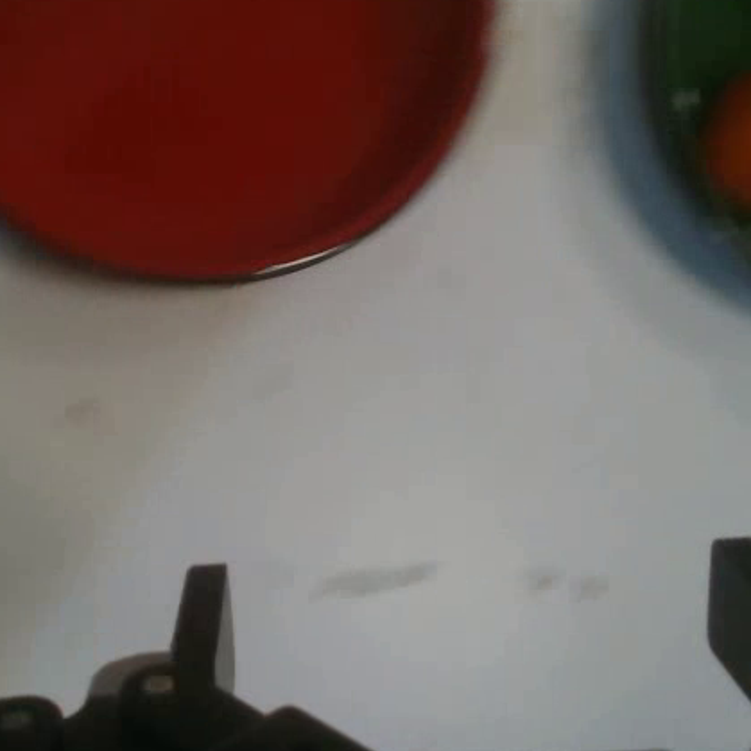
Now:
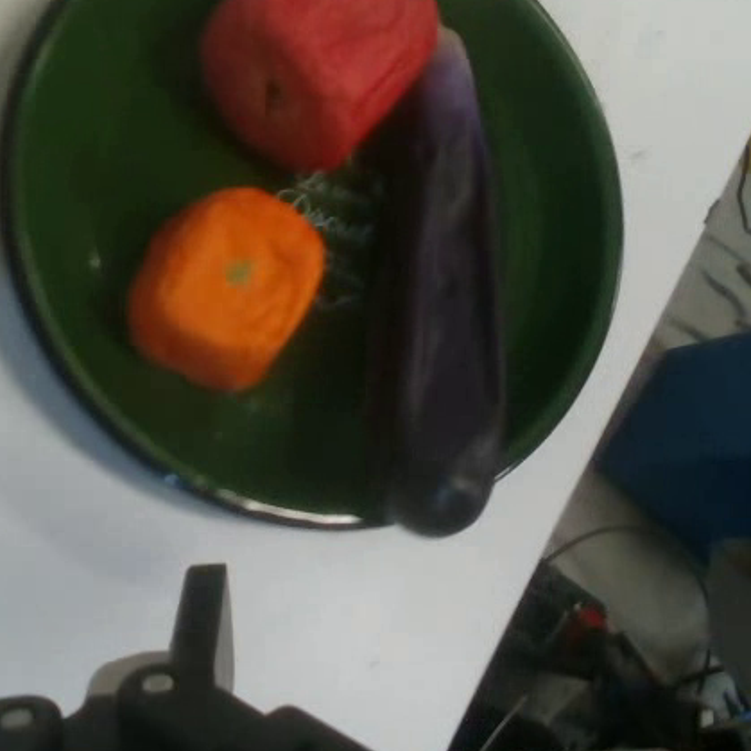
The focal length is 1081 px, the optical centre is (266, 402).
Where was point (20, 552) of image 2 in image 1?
[604, 310]
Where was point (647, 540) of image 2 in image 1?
out of view
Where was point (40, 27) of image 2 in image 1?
out of view
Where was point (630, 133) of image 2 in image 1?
out of view
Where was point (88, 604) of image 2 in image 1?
[647, 358]
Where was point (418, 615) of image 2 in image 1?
out of view
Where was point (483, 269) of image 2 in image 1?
out of view
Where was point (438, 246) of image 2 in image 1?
out of view
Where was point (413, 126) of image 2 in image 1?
out of view
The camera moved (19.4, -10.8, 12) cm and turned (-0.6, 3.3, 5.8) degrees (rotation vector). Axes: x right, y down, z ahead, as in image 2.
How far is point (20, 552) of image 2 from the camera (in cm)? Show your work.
Same point in image 1: (604, 310)
Lens distortion: small
With the camera's turn undone = (604, 310) rotated by (0.6, -3.3, -5.8) degrees = (526, 270)
Disparity in x = 526 - 20 = 506 px
Pixels from centre = 526 - 266 = 260 px
Depth = (focal length × move right - pixels from centre × move ahead) / disparity = (1081 × 19.4 - 260 × 12) / 506 = (20971.4 - 3120) / 506 = 17851.4 / 506 = 35.3 cm
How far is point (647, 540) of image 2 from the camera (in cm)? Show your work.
Same point in image 1: out of view, so can't triangulate
Estimated depth ≈ 108.2 cm
